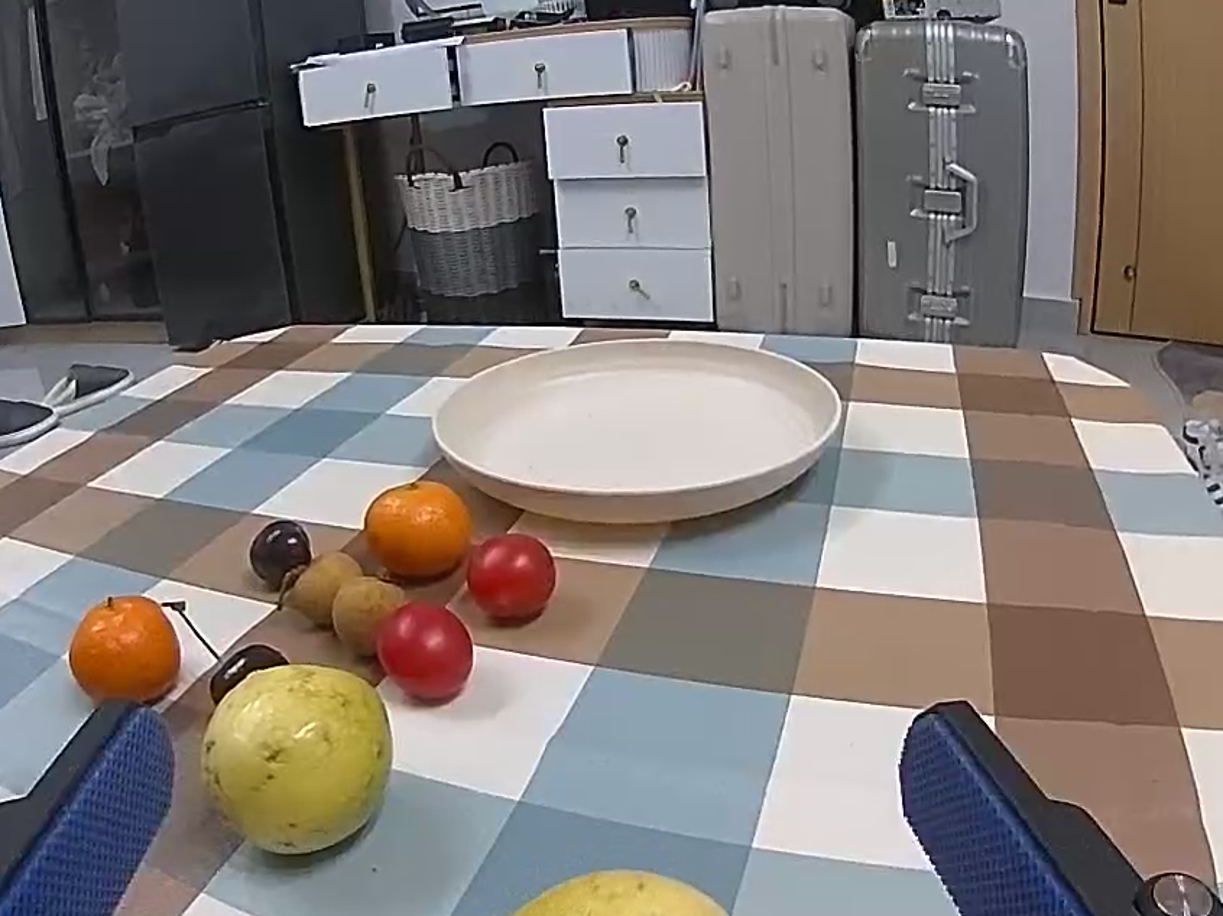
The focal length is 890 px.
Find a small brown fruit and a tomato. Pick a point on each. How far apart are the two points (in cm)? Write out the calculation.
Small brown fruit: pixel (363, 601), depth: about 29.1 cm
Tomato: pixel (419, 647), depth: about 26.6 cm
Offset in the image plane: about 2.4 cm
Depth offset = 29.1 - 26.6 = 2.5 cm
Distance = sqrt(offset in the image plane^2 + depth offset^2) = sqrt(2.4^2 + 2.5^2) = 3.5 cm
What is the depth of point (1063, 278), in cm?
192.9
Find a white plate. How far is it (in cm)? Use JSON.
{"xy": [628, 432], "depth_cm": 45.0}
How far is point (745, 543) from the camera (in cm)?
34.7
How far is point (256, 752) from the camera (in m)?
0.197
